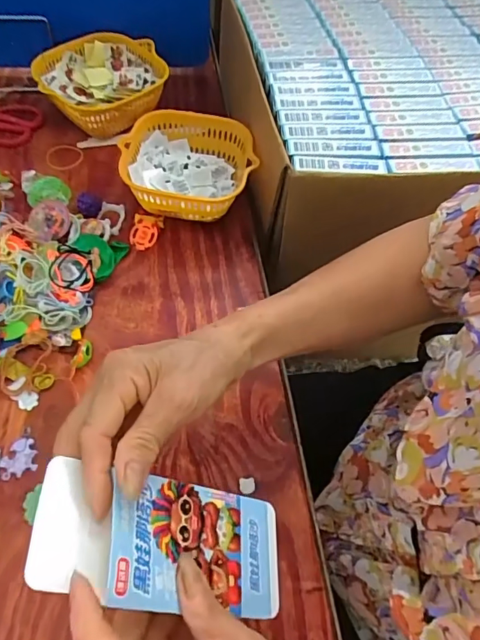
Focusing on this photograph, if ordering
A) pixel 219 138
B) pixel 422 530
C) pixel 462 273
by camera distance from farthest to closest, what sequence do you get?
pixel 219 138 > pixel 462 273 > pixel 422 530

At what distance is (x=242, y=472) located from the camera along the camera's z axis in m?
0.397

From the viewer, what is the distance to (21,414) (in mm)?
402

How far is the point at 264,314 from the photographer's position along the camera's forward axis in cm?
32.4

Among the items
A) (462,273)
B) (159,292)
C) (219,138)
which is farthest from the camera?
(219,138)

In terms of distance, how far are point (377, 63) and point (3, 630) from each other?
61.7 centimetres

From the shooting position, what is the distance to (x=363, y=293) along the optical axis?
13.59 inches

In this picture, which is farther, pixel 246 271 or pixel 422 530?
pixel 246 271

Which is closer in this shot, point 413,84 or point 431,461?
point 431,461

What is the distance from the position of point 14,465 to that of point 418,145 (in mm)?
469

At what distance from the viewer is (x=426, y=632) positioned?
0.252 meters

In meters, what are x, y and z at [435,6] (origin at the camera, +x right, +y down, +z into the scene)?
(0.251, -0.404, 0.598)

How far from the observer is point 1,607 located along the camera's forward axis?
1.084 feet

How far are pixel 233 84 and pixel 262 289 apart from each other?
9.31 inches

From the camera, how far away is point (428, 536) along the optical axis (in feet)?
0.981

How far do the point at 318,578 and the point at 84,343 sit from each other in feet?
0.897

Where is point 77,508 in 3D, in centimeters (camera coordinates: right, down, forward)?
(-8.7, 10.1, 25.6)

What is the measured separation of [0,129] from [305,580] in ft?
1.966

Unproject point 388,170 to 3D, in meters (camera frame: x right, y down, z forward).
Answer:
(0.143, -0.145, 0.455)

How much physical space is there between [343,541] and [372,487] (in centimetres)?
5.3

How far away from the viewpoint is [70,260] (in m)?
0.467

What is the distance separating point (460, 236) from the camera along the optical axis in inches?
12.92
